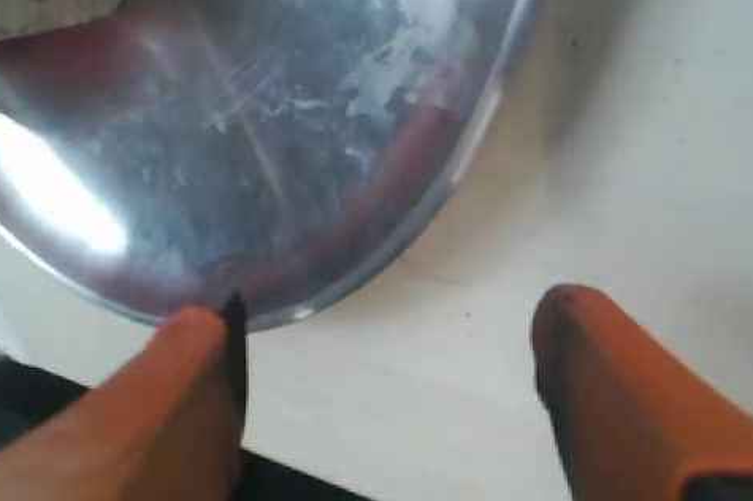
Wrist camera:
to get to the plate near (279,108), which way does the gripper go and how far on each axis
1.1 inches left, 0.7 inches up and 2.7 inches forward in the hand's frame.
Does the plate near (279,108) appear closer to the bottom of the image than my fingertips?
No.
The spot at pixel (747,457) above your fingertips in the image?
No.
